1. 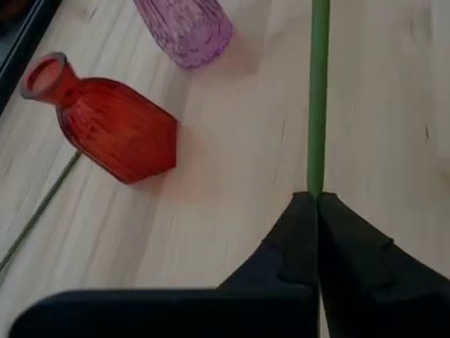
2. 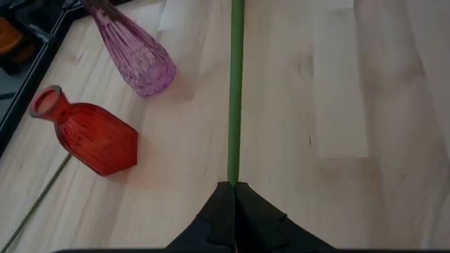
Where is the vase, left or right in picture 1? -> left
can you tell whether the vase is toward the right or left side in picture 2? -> left
